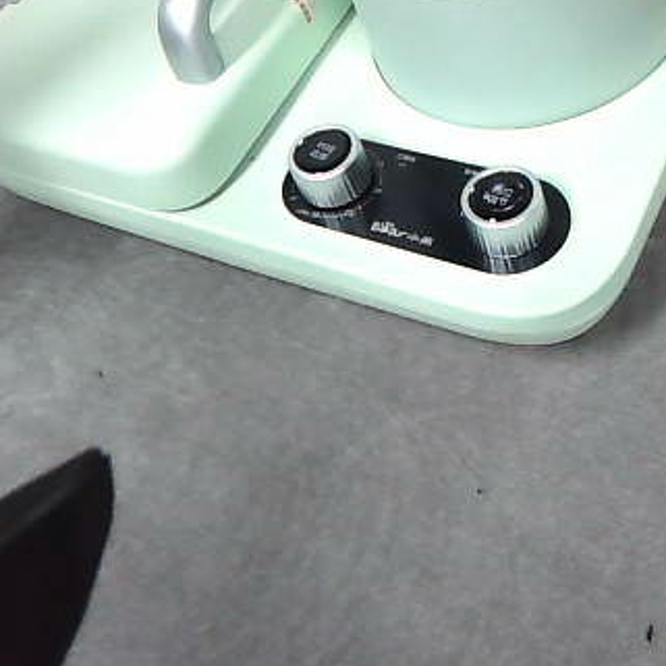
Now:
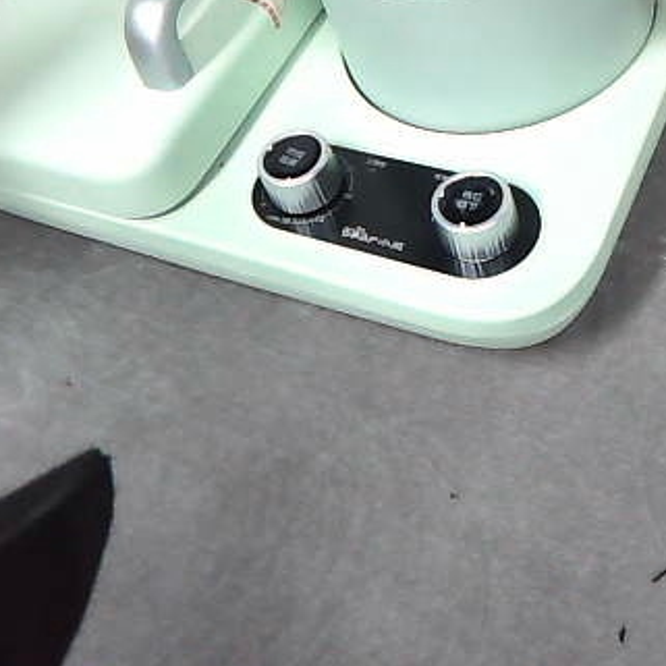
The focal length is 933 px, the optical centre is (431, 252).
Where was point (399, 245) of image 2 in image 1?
[428, 240]
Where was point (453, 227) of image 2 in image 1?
[483, 222]
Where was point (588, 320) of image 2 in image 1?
[618, 317]
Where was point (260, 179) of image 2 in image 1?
[290, 173]
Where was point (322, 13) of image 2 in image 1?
[352, 9]
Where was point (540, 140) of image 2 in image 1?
[571, 136]
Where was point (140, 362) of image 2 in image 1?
[170, 353]
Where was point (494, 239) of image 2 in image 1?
[524, 235]
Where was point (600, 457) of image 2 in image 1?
[629, 455]
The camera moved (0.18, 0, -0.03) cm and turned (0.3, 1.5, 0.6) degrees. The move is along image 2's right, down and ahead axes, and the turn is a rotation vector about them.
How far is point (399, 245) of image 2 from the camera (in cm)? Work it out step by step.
In image 1: (428, 240)
Lens distortion: small
With the camera's turn undone = (428, 240) rotated by (-0.3, -1.5, -0.6) degrees = (403, 245)
Shift in x = 403 - 399 = 4 px, too small to triangulate
Estimated depth ≈ 38.7 cm
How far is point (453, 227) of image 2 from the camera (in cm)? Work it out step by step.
In image 1: (483, 222)
Lens distortion: small
With the camera's turn undone = (483, 222) rotated by (-0.3, -1.5, -0.6) degrees = (458, 227)
Shift in x = 458 - 453 = 5 px, too small to triangulate
Estimated depth ≈ 36.6 cm
